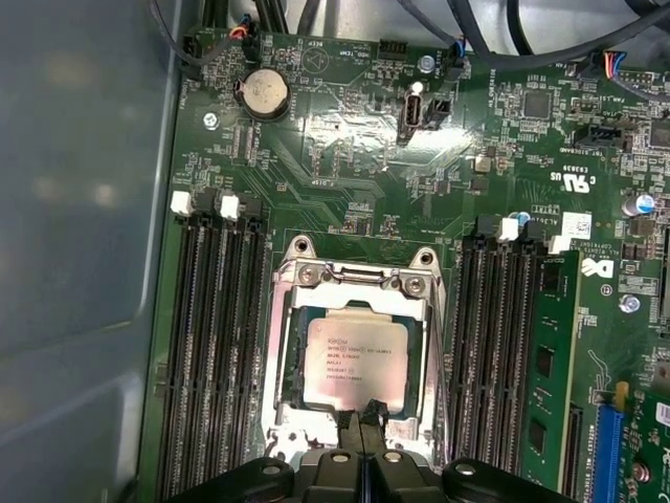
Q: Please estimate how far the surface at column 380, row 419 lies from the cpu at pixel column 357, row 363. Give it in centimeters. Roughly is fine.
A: 3 centimetres.
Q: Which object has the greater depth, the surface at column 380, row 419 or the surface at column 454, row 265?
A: The surface at column 454, row 265.
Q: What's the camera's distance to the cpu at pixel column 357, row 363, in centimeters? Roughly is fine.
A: 18 centimetres.
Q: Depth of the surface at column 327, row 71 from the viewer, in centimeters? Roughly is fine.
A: 19 centimetres.
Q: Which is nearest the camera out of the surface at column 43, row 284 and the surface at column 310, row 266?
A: The surface at column 43, row 284.
